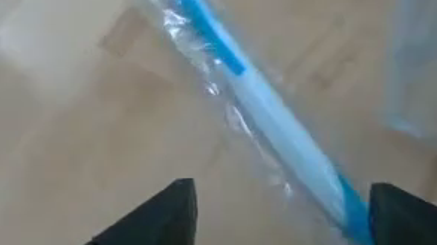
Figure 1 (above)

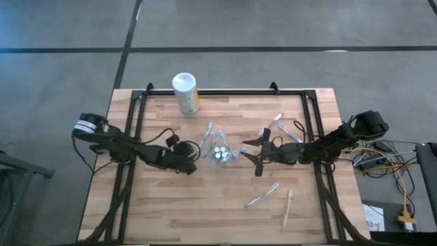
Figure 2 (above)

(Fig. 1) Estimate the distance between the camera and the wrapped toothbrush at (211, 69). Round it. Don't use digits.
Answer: sixteen centimetres
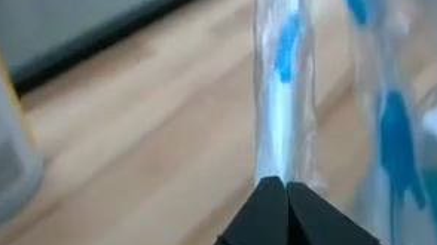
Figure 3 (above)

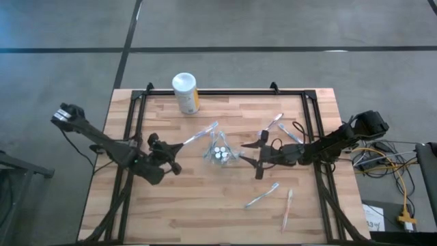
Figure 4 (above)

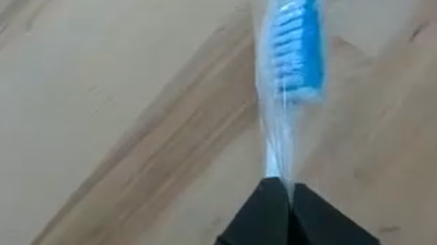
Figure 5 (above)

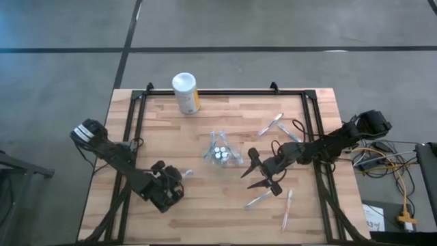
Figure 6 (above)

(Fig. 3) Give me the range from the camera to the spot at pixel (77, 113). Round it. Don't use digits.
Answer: forty-three centimetres
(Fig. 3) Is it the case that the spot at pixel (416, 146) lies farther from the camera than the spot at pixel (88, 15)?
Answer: no
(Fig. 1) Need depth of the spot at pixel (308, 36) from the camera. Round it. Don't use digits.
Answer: fifteen centimetres
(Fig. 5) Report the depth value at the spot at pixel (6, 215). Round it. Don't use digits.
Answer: thirteen centimetres
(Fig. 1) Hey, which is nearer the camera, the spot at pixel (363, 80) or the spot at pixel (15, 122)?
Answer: the spot at pixel (363, 80)
